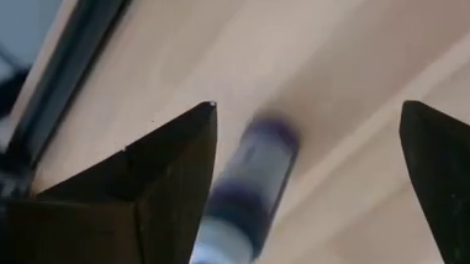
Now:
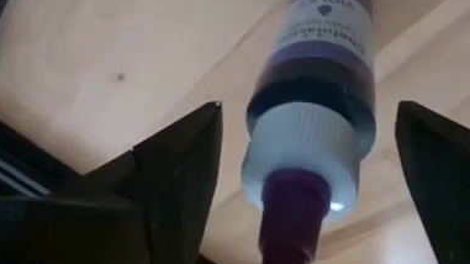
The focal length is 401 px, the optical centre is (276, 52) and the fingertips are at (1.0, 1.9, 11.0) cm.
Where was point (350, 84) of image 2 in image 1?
[252, 218]
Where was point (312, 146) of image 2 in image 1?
[219, 256]
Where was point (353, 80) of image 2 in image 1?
[253, 215]
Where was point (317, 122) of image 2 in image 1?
[224, 244]
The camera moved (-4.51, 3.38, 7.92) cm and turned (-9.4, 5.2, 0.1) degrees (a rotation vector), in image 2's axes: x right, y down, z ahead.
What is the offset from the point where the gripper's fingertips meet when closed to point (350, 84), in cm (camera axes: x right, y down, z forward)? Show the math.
Match in image 1: (252, 218)
Lens distortion: small
Corrected for the turn = (252, 218) rotated by (9.4, -5.2, -0.1) degrees = (218, 146)
Disparity in x = 218 - 350 = -132 px
Pixels from centre = 218 - 276 = -58 px
Depth = (focal length * move right - pixels from centre * move ahead) / disparity = (401 * (-4.51) - (-58) * 7.92) / (-132) = (-1808.51 - (-459.36)) / (-132) = -1349.15 / (-132) = 10.2 cm
Right of the camera = (x - centre x) * depth / focal length = (350 - 276) * 10.2 / 401 = 1.9 cm
Down from the camera = (y - centre y) * depth / focal length = (84 - 52) * 10.2 / 401 = 0.8 cm
From the fingertips = (right, down, depth) - fingertips = (1.9, 0.8, 10.2) - (1.0, 1.9, 11.0) = (0.9, -1.1, -0.8) cm
Between the fingers? maybe
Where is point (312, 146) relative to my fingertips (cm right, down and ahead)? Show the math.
Match in image 1: (219, 256)
Lens distortion: small
Corrected for the turn = (219, 256) rotated by (9.4, -5.2, -0.1) degrees = (187, 182)
Disparity in x = 187 - 312 = -125 px
Pixels from centre = 187 - 276 = -89 px
Depth = (focal length * move right - pixels from centre * move ahead) / disparity = (401 * (-4.51) - (-89) * 7.92) / (-125) = (-1808.51 - (-704.88)) / (-125) = -1103.63 / (-125) = 8.8 cm
Right of the camera = (x - centre x) * depth / focal length = (312 - 276) * 8.8 / 401 = 0.8 cm
Down from the camera = (y - centre y) * depth / focal length = (146 - 52) * 8.8 / 401 = 2.1 cm
From the fingertips = (right, down, depth) - fingertips = (0.8, 2.1, 8.8) - (1.0, 1.9, 11.0) = (-0.2, 0.2, -2.2) cm
Between the fingers? yes
